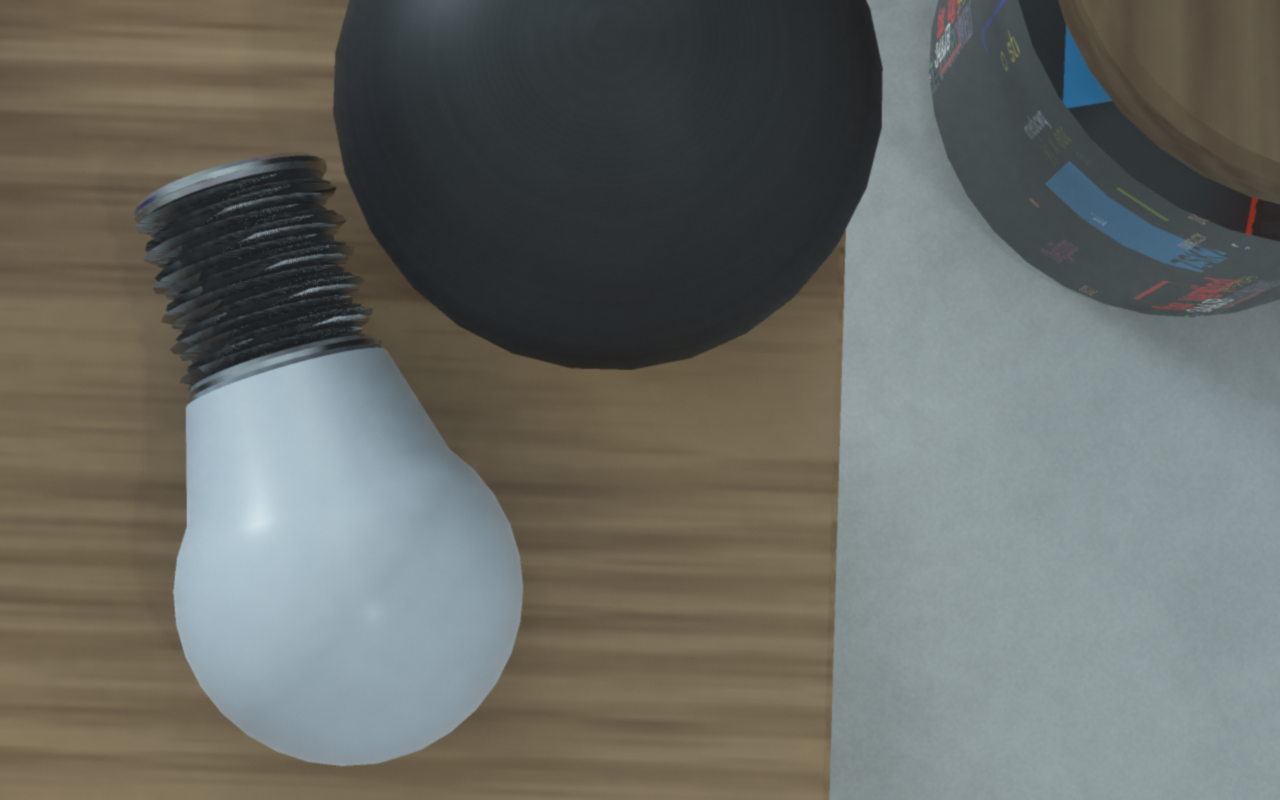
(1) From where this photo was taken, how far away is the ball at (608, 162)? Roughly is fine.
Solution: 26 cm
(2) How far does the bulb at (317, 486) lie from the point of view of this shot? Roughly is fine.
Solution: 28 cm
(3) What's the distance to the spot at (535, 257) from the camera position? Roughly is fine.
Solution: 27 cm
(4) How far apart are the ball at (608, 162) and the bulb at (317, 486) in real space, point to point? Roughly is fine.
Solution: 5 cm
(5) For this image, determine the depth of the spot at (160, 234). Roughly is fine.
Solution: 30 cm
